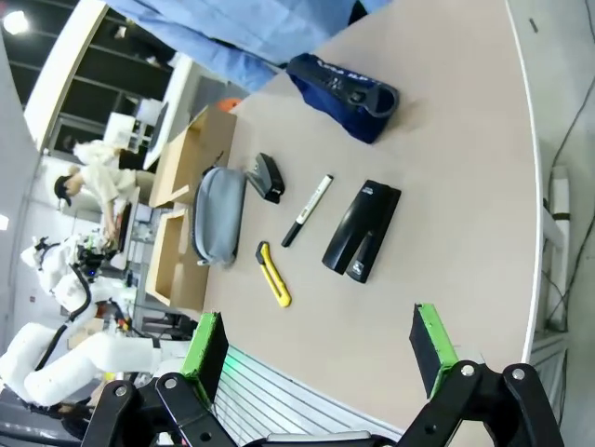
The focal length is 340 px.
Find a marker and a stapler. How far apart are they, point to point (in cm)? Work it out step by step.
Marker: at (327, 181), depth ≈ 49.8 cm
Stapler: at (265, 179), depth ≈ 60.7 cm
Gap across the image ≈ 10.5 cm
Depth gap = 60.7 - 49.8 = 10.9 cm
Total distance = √(gap across the image² + depth gap²) = √(10.5² + 10.9²) = 15.1 cm
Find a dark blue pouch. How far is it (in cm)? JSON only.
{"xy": [363, 102], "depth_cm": 37.2}
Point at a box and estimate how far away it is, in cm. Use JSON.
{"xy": [214, 121], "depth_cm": 84.4}
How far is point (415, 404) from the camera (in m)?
0.307
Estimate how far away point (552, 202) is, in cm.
95.9
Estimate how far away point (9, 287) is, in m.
4.258
